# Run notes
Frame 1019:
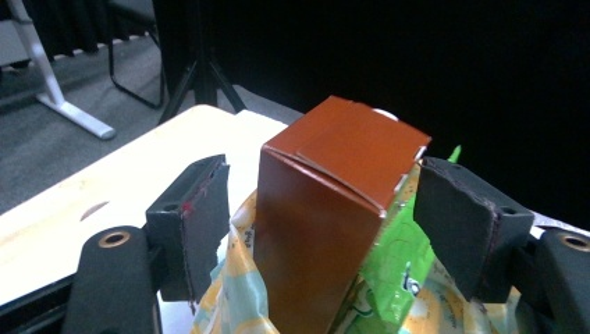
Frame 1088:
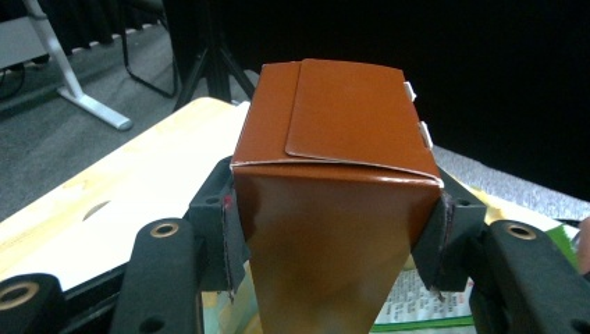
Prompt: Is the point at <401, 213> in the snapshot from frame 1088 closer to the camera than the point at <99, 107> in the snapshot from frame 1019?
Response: Yes.

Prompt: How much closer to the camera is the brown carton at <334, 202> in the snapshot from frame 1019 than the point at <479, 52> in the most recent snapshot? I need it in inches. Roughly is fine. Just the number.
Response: 32

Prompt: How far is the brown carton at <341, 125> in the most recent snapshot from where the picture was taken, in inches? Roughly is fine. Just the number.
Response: 4

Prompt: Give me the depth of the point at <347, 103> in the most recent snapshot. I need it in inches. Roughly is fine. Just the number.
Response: 4

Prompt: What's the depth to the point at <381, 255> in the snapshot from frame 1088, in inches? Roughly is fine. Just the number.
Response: 4

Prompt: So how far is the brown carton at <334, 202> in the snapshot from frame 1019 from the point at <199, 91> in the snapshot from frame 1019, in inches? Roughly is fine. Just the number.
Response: 54

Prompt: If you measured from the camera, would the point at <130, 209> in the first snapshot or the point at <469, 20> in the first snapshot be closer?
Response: point at <130, 209> in the first snapshot

